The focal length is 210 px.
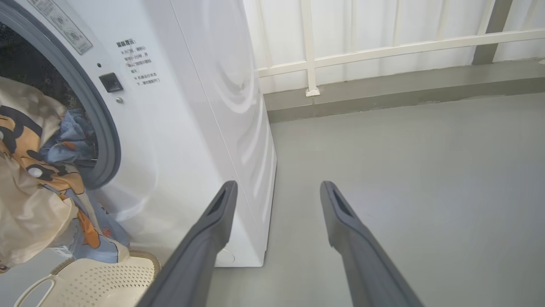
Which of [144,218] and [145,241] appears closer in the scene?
[144,218]

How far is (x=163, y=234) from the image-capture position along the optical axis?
0.403 m

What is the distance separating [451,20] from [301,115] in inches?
27.67

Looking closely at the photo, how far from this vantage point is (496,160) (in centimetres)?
56.6

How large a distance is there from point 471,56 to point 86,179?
1.440 metres

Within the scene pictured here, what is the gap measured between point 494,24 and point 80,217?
1458mm

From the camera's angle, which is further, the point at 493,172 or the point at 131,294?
the point at 493,172

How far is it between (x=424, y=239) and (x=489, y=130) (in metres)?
0.529

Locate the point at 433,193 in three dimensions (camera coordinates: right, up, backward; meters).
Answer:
(0.423, -0.107, -0.538)

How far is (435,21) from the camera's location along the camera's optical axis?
2.601ft

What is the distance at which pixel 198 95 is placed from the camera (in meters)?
0.255

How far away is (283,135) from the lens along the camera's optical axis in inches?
35.97

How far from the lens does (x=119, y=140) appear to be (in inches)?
11.67

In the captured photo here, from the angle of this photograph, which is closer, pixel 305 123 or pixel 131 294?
pixel 131 294

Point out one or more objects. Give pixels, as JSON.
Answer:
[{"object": "clothes", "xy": [30, 171]}]

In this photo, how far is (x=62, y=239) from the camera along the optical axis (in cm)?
31.5

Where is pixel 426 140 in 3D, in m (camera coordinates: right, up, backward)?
(0.528, 0.045, -0.705)

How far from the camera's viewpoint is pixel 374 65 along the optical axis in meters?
0.958
